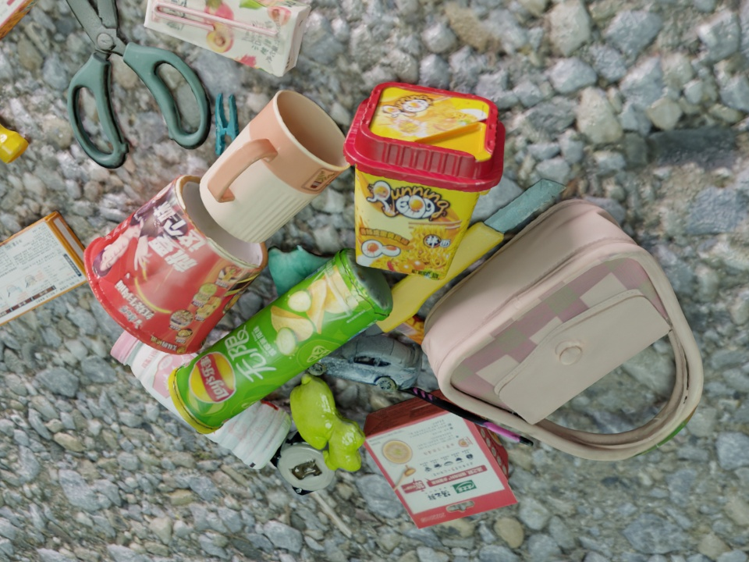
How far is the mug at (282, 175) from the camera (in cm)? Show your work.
Edges: (217, 225), (328, 114)
Actual size ~ 12.8 cm
Size in pixels = sqrt((328 - 217)**2 + (225 - 114)**2) = 157 px
Focal length ~ 720 px
Depth = focal length * actual size / size in pixels = 720 * 12.8 / 157 = 58.7 cm
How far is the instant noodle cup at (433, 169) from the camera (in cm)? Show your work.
Edges: (423, 86), (424, 277)
Actual size ~ 15.1 cm
Size in pixels = sqrt((424 - 423)**2 + (277 - 86)**2) = 191 px
Depth = focal length * actual size / size in pixels = 720 * 15.1 / 191 = 56.9 cm
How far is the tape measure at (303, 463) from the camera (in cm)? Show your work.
Edges: (285, 440), (326, 487)
Actual size ~ 6.8 cm
Size in pixels = sqrt((326 - 285)**2 + (487 - 440)**2) = 62 px
Depth = focal length * actual size / size in pixels = 720 * 6.8 / 62 = 79.0 cm
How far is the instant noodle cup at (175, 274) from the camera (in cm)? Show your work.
Edges: (90, 288), (199, 178)
Actual size ~ 13.7 cm
Size in pixels = sqrt((199 - 90)**2 + (288 - 178)**2) = 155 px
Depth = focal length * actual size / size in pixels = 720 * 13.7 / 155 = 63.6 cm
